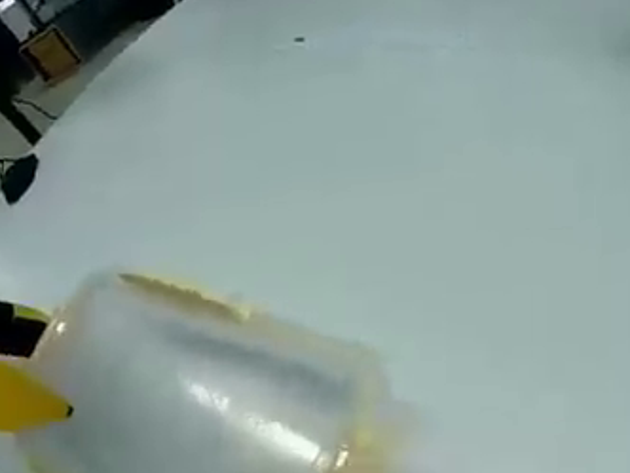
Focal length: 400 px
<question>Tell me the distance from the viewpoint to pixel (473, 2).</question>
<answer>40.9 cm</answer>
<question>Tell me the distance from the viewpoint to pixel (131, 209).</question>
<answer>34.6 cm</answer>
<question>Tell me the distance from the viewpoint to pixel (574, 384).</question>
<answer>15.8 cm</answer>
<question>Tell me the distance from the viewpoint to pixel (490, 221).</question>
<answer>22.7 cm</answer>
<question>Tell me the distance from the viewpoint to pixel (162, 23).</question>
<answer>77.3 cm</answer>
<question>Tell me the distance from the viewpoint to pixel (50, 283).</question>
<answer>32.6 cm</answer>
